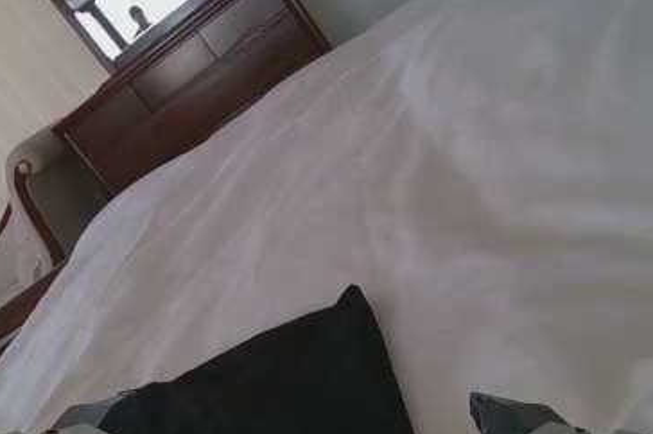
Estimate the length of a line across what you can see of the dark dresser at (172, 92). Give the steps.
True size: about 111.4 cm
Opposite edges: (84, 157), (299, 1)
Size in pixels = sqrt((299 - 84)^2 + (157 - 1)^2) = 266 px
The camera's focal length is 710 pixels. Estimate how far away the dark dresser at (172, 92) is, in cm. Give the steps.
Depth = focal length * true size / size in pixels = 710 * 111.4 / 266 = 297.3 cm
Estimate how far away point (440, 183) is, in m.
0.470
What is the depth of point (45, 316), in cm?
100.7
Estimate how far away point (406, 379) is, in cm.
33.3
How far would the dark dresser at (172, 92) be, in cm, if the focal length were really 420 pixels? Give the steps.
Depth = focal length * true size / size in pixels = 420 * 111.4 / 266 = 175.9 cm
